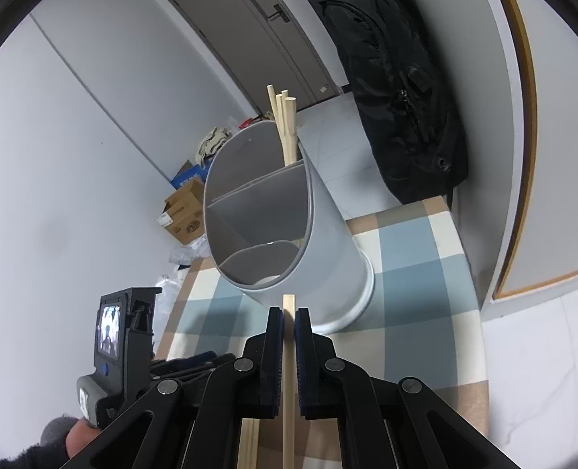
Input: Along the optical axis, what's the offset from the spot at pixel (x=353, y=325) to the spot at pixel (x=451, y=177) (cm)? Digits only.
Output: 12.3
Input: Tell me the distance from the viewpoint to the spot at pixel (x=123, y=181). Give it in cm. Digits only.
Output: 104.7
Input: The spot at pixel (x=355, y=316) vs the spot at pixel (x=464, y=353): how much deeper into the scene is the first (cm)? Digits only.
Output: 7.3
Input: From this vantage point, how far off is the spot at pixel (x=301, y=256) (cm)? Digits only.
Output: 16.0
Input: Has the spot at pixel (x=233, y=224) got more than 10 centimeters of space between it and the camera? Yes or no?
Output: Yes
